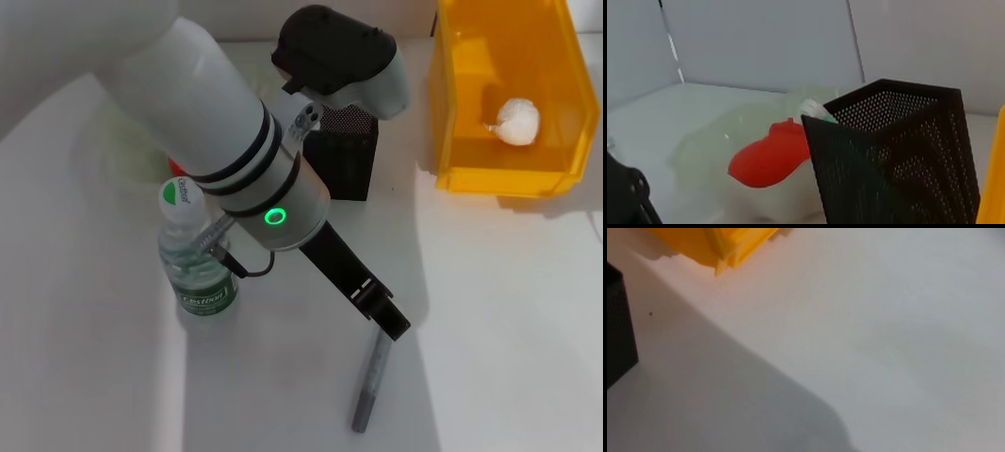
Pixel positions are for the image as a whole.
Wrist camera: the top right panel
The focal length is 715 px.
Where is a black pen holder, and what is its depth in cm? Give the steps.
Location: (902, 183)
Edges: (823, 204), (974, 169)
Size in pixels = sqrt((974 - 823)**2 + (204 - 169)**2) = 155 px
Actual size ~ 9.7 cm
Depth = focal length * actual size / size in pixels = 715 * 9.7 / 155 = 44.7 cm
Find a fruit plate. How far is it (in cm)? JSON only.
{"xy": [716, 148], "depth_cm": 66.5}
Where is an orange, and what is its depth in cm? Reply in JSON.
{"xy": [772, 155], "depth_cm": 56.5}
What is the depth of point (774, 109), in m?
0.696
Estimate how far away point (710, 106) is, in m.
0.955
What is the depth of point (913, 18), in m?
0.706
